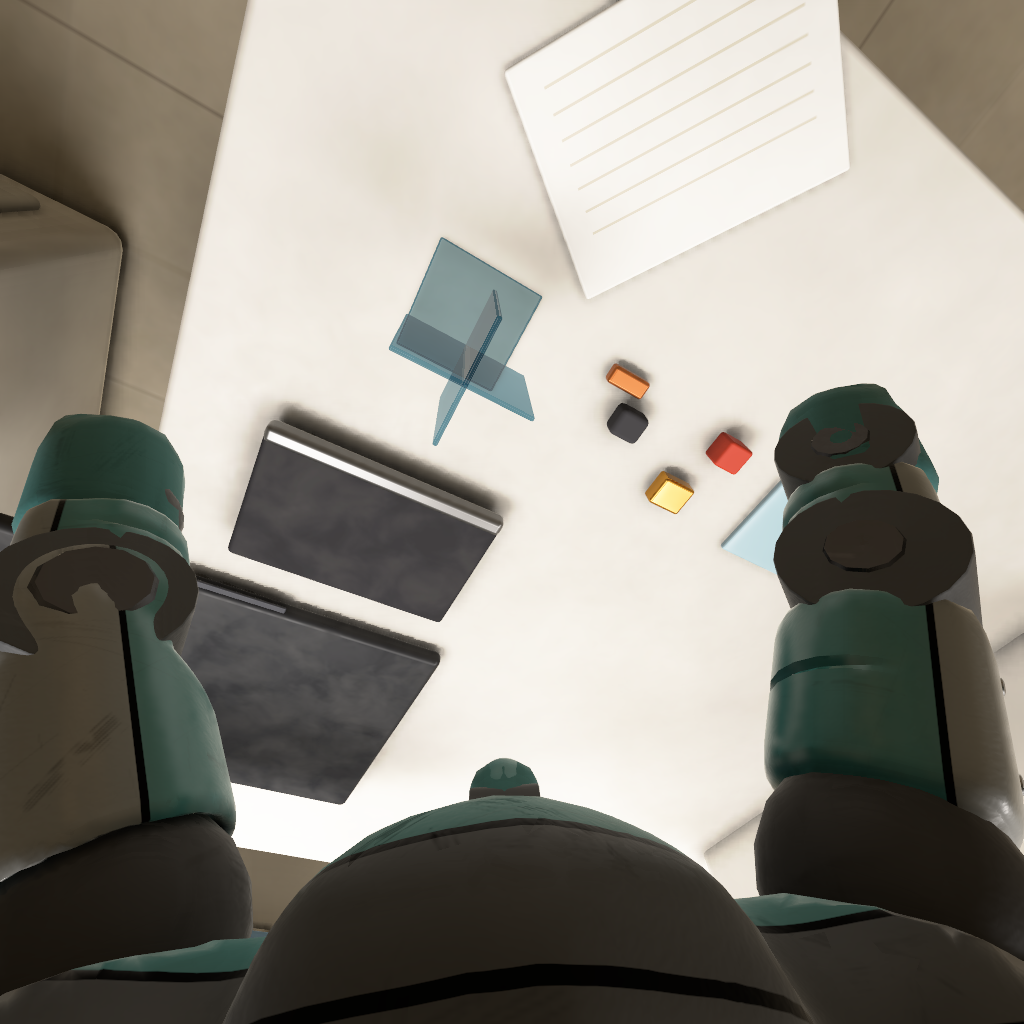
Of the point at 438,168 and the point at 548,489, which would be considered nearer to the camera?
the point at 438,168

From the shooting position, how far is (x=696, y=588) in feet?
1.882

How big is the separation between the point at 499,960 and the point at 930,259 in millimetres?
543

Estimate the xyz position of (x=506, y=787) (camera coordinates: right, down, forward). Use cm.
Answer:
(-0.2, 8.3, 15.3)

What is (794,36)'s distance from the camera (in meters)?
0.317

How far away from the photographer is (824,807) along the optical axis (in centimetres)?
5.2

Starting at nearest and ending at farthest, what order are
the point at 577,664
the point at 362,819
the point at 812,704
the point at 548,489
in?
the point at 812,704, the point at 548,489, the point at 577,664, the point at 362,819

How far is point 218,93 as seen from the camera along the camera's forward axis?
90.3cm

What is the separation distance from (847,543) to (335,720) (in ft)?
2.193

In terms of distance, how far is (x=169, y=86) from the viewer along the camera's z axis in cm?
89.4

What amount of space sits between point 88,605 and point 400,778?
786 millimetres

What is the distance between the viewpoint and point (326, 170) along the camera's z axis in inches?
13.55

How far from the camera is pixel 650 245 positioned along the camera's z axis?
37.6 centimetres

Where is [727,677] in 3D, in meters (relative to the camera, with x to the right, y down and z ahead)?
(0.280, 0.215, 0.662)

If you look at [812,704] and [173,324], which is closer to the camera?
[812,704]

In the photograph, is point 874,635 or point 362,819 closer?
point 874,635

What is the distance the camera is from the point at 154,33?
857 millimetres

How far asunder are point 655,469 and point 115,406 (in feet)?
4.254

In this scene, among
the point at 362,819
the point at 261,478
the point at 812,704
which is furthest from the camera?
the point at 362,819

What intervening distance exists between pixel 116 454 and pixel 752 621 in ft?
2.121

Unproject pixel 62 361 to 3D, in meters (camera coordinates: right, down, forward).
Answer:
(-0.851, -0.285, 0.964)

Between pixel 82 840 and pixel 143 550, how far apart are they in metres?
0.039

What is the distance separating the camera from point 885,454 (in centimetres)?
8.0
